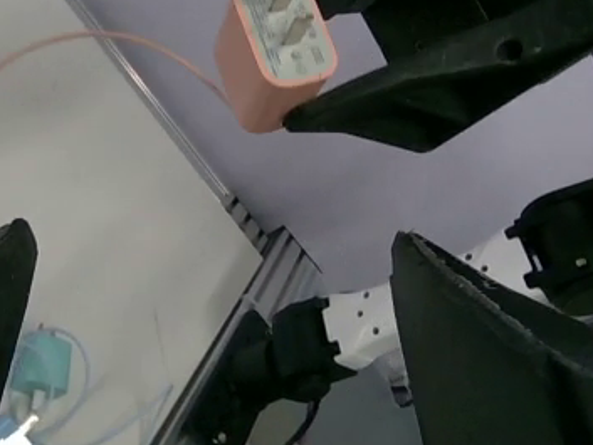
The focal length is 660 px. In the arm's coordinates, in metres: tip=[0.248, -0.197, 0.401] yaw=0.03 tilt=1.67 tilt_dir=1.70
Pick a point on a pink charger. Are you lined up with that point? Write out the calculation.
Pink charger: pixel (278, 57)
Going straight down, the gripper lands: below the picture
Gap right in the picture ≈ 0.017 m
Gap up in the picture ≈ 0.083 m
Picture right, in the arm's axes = (cos(yaw), sin(yaw)) = (cos(0.03), sin(0.03)) = (1.000, 0.030)
Picture up, in the arm's axes = (-sin(yaw), cos(yaw)) = (-0.030, 1.000)
Move = gap right * picture right + gap up * picture up = 0.017 * (1.000, 0.030) + 0.083 * (-0.030, 1.000) = (0.015, 0.084) m
New position = tip + move = (0.248, -0.197) + (0.015, 0.084) = (0.263, -0.113) m
Length of the move = sqrt(0.015^2 + 0.084^2) = 0.085 m
Lined up (within 0.02 m)? 0.085 >= 0.02, so no
